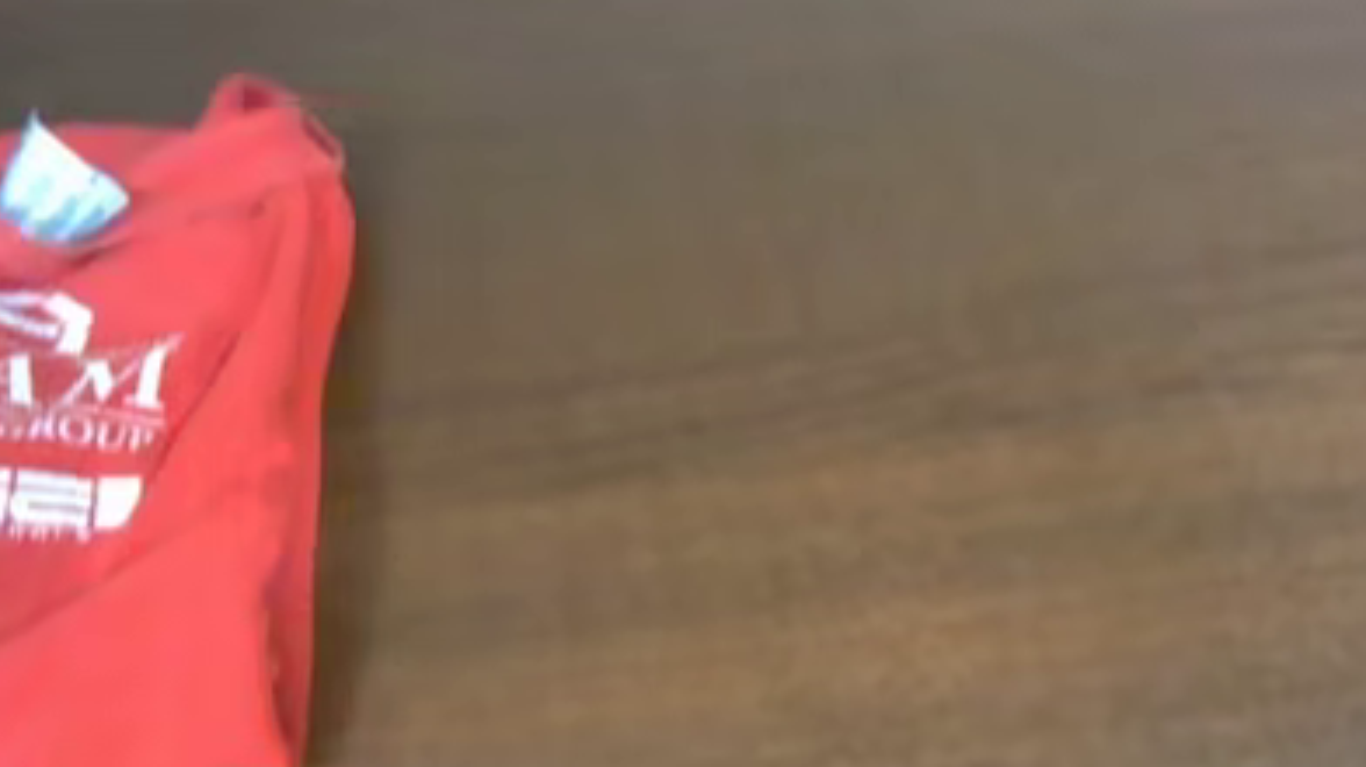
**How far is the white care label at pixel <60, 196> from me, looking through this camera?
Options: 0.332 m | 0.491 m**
0.332 m

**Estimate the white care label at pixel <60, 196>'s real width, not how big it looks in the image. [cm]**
3.1 cm

